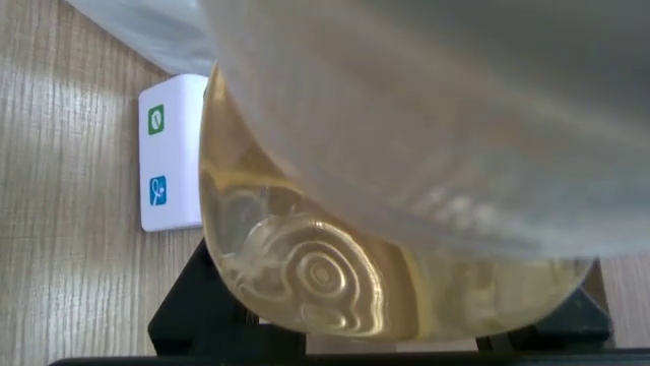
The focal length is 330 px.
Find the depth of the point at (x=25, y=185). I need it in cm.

Close to 18.7 cm.

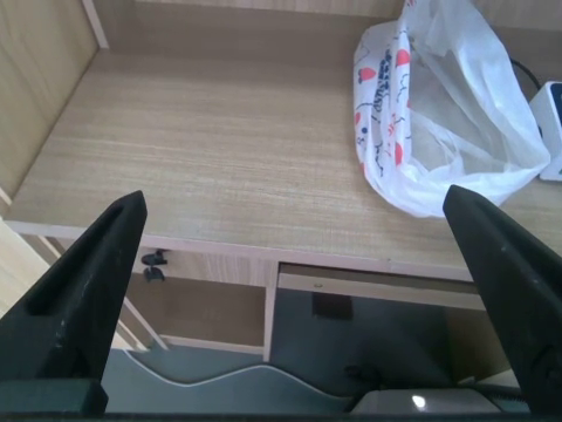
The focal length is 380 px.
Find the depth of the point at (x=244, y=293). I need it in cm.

Close to 101.2 cm.

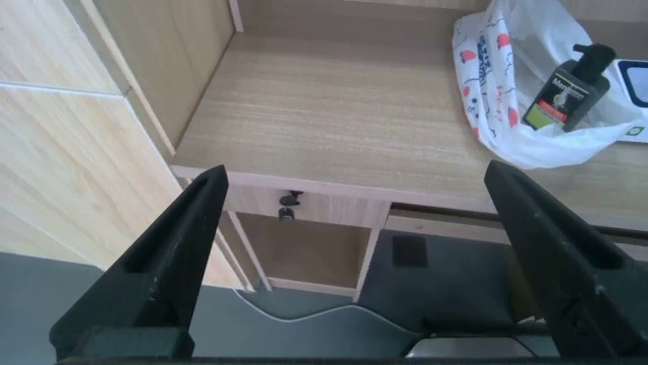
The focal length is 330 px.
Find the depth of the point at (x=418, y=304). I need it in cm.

Close to 105.6 cm.

